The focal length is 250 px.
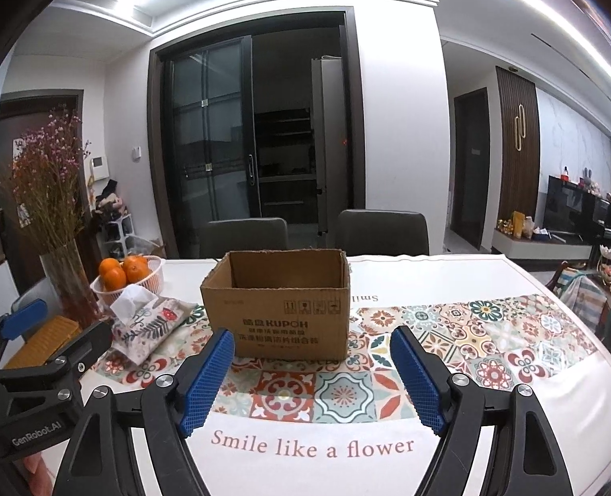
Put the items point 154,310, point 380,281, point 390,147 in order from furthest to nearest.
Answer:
point 390,147 → point 380,281 → point 154,310

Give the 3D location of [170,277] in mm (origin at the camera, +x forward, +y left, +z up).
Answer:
(741, 455, -91)

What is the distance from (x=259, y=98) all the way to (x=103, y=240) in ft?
9.108

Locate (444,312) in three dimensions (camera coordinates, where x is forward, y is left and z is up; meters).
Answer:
(0.485, -0.315, -0.142)

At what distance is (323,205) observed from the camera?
73.02 inches

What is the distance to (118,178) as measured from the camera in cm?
160.5

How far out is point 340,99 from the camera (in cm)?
150.5

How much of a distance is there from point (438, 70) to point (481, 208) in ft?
6.785

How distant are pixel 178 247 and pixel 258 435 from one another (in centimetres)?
195.6

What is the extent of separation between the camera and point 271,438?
256 mm

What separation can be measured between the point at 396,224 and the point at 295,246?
6.471 ft

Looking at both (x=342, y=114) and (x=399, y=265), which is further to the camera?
(x=342, y=114)

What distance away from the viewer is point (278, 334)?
373 millimetres

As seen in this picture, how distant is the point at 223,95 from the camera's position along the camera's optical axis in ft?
4.776

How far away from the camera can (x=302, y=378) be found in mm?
359

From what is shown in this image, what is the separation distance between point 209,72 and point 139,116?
64.7cm

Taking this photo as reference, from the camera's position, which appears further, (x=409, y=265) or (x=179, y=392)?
(x=409, y=265)

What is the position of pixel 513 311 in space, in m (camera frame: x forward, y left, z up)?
(0.437, -0.518, -0.148)

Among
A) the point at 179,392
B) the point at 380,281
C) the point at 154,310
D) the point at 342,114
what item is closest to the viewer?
the point at 179,392

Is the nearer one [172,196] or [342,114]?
[342,114]

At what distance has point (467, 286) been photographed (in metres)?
0.573

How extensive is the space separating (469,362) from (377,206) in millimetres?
1315

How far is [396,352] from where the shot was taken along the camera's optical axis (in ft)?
0.352
